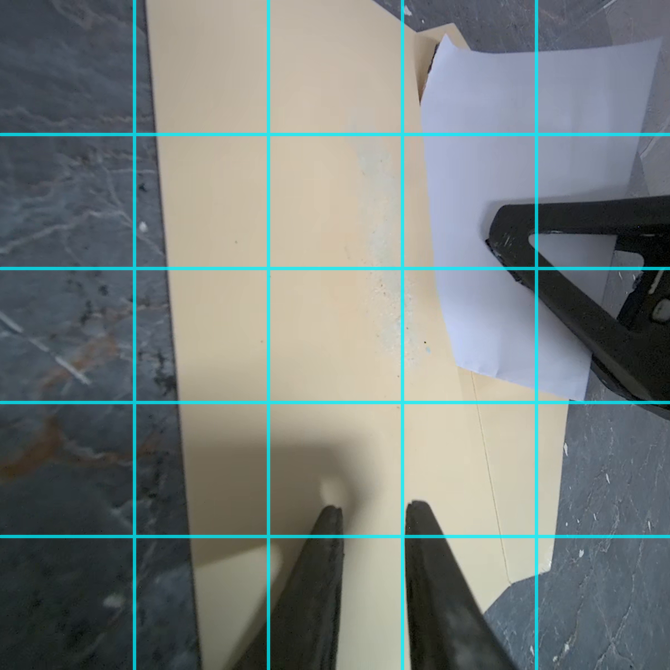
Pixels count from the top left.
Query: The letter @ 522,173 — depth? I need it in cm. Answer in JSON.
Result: {"answer_cm": 15.0}
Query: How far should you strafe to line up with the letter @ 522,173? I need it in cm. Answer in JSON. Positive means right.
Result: {"right_cm": 6.2}
